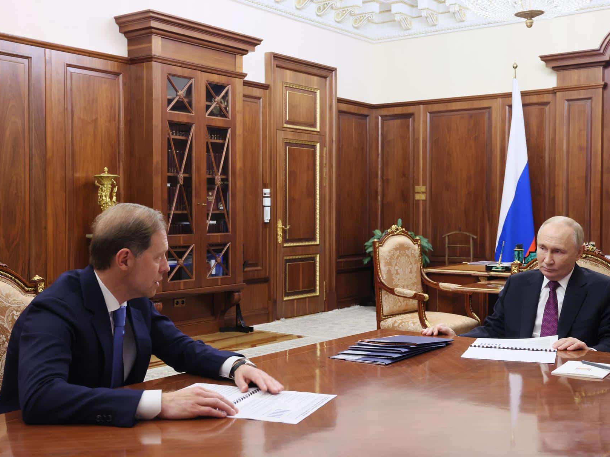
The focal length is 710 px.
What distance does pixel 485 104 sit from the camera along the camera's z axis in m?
8.14

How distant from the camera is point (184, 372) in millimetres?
2273

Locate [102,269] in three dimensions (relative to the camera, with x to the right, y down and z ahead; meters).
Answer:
(-0.54, 0.11, 1.92)

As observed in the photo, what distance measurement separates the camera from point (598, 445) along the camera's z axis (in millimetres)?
1455

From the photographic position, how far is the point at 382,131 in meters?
8.94

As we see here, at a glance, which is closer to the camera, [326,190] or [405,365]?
[405,365]

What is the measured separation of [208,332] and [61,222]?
187 centimetres

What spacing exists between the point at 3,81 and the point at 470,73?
17.1 ft

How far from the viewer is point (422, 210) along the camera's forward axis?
8.65 m

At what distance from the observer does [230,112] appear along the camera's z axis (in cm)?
645

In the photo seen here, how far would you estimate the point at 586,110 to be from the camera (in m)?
7.42

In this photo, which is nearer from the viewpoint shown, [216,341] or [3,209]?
[3,209]

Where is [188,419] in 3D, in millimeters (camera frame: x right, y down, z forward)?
(-267, 439, 1646)

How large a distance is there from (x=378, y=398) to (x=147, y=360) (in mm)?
707

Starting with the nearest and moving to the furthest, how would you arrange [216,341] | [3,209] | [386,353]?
[386,353] → [3,209] → [216,341]

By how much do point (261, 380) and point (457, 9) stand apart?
7.12m

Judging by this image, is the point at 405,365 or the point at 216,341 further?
the point at 216,341

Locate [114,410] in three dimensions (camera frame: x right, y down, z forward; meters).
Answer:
(-0.42, 0.41, 1.59)

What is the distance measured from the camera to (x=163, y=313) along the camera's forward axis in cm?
609

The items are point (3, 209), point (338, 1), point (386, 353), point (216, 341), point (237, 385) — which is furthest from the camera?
point (338, 1)

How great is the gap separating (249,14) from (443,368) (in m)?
5.83

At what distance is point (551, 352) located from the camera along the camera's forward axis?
2413mm

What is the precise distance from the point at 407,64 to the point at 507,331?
6.25 meters
